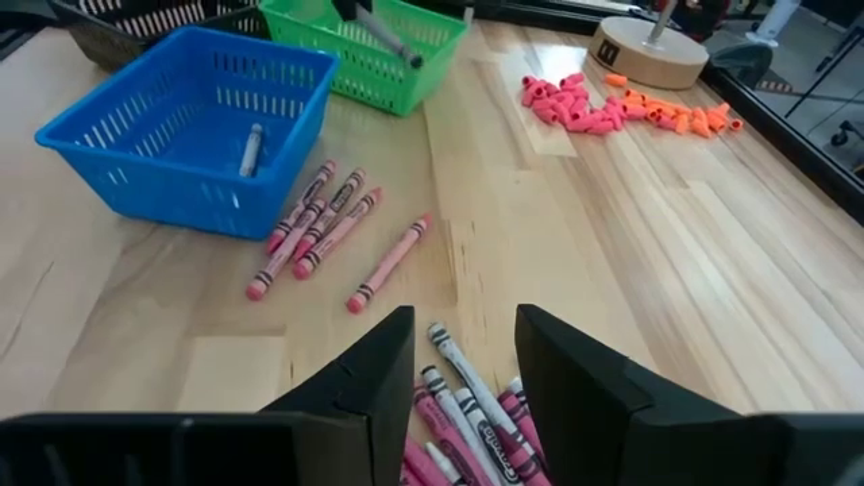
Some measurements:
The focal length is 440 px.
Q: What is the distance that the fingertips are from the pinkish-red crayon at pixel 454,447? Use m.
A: 0.103 m
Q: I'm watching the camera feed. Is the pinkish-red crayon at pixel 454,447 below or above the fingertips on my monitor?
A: below
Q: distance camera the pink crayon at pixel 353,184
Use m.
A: 0.299 m
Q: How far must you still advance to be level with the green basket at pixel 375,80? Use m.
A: 0.287 m
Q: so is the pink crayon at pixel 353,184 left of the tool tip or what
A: yes
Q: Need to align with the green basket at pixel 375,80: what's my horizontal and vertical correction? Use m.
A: left 0.056 m, up 0.057 m
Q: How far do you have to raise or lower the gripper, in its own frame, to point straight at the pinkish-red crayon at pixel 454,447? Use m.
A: down 0.091 m
